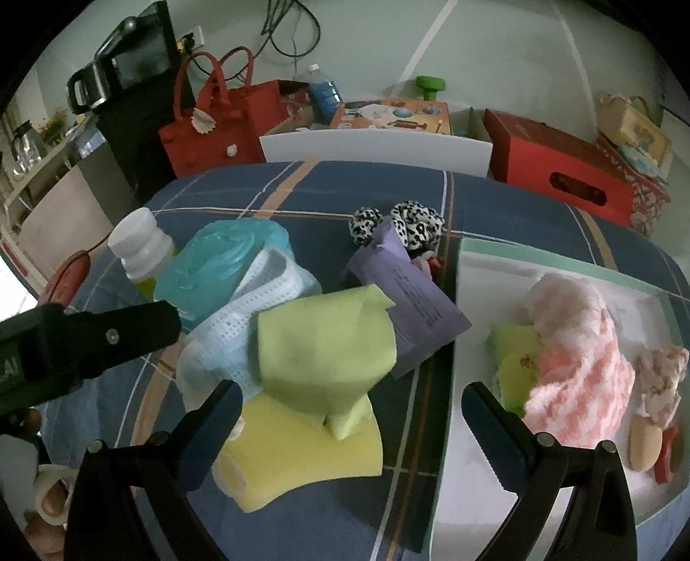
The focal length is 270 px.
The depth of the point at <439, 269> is 8 inches.
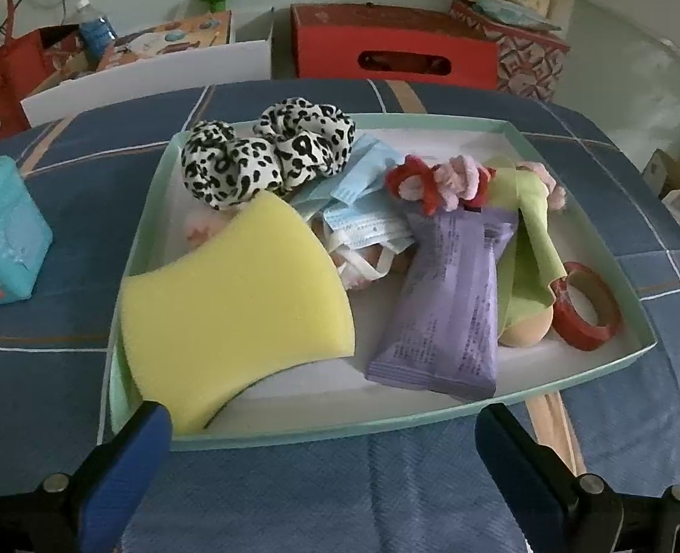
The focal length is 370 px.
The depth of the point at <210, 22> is 20 inches.
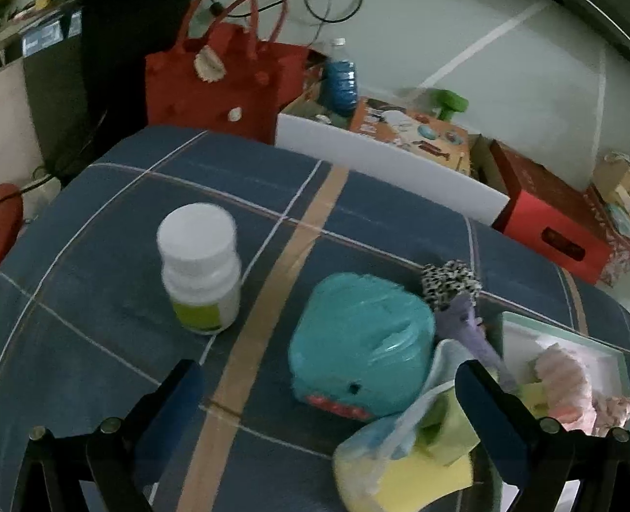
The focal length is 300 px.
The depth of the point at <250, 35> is 15 inches.
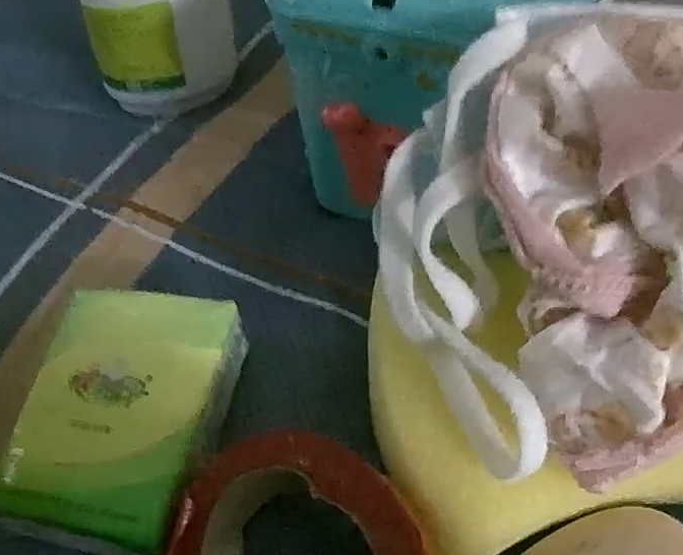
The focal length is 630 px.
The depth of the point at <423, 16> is 5 inches.
